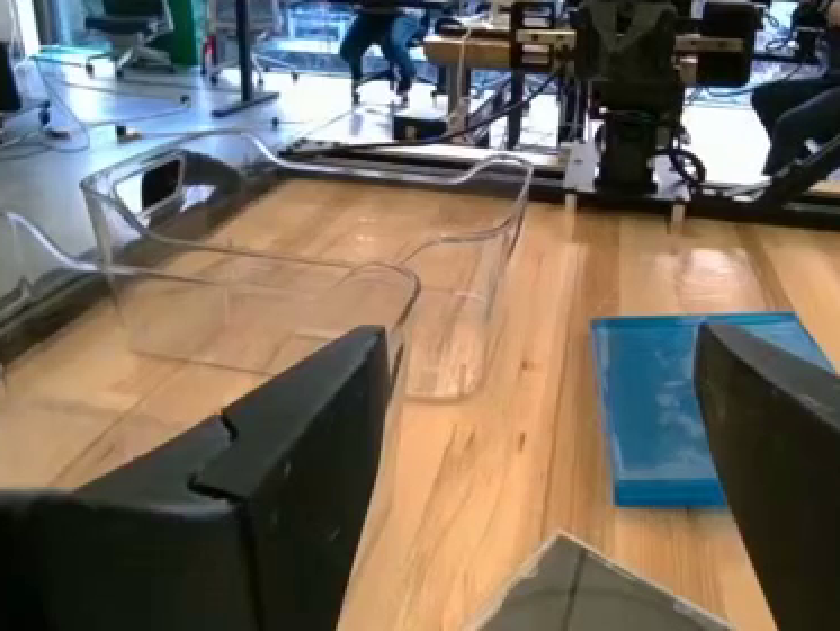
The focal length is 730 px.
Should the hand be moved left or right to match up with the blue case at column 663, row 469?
My answer: right.

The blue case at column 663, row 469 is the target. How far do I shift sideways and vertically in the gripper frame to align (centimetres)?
Shift 7.8 cm to the right and 17.3 cm down.

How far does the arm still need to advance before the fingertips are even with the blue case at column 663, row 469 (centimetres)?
Looks like 19.7 cm.

